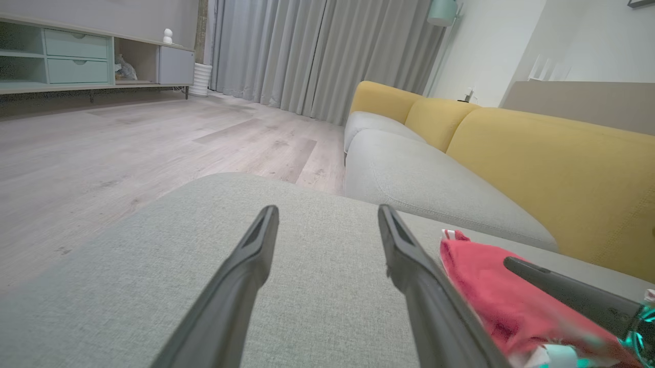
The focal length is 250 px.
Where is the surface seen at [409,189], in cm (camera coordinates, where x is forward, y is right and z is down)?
(68.1, 22.5, -1.4)

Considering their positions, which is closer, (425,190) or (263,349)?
(263,349)

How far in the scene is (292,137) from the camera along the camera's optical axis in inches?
89.71

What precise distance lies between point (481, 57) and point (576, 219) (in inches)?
76.70

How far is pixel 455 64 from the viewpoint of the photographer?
8.467ft

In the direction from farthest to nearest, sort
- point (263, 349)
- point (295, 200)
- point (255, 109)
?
point (255, 109) > point (295, 200) > point (263, 349)

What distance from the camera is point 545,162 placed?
84.5 centimetres

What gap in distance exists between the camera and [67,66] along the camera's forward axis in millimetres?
1344

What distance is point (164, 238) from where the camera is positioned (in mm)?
265

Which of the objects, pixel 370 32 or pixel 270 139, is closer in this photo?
pixel 270 139

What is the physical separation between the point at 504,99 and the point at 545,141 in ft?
3.230

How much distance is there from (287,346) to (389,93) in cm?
283.0

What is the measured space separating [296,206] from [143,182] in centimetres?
94.1

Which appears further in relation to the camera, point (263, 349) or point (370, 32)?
point (370, 32)

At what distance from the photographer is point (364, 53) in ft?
10.758

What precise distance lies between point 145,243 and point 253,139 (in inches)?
69.44

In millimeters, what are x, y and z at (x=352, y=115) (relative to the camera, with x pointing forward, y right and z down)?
(2549, 256, -812)

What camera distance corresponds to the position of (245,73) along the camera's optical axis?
3.441 metres

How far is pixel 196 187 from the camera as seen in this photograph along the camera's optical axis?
39.1cm

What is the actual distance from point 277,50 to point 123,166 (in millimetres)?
2887

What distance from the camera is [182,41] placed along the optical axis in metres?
2.664

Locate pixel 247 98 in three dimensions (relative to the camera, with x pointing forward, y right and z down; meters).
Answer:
(3.568, -1.136, -1.384)

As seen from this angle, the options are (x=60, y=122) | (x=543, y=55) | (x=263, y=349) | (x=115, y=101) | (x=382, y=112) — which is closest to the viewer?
(x=263, y=349)
